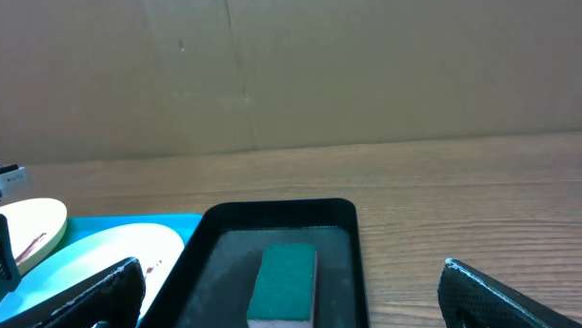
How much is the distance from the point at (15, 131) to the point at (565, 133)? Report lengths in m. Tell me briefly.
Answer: Roughly 1.159 metres in a straight line.
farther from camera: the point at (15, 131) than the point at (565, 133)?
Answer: yes
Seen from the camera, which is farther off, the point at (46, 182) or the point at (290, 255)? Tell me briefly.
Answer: The point at (46, 182) is deeper.
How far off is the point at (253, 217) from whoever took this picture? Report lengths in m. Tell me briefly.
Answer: Somewhere near 0.407 metres.
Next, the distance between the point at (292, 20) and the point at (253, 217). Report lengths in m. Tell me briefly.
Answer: The distance is about 0.335 metres.
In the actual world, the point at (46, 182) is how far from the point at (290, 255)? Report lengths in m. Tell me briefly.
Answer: ~0.608 metres
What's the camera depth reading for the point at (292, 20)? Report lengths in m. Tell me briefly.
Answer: It's roughly 0.517 metres from the lens.
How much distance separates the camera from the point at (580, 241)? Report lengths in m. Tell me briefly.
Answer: Looks like 0.329 metres.
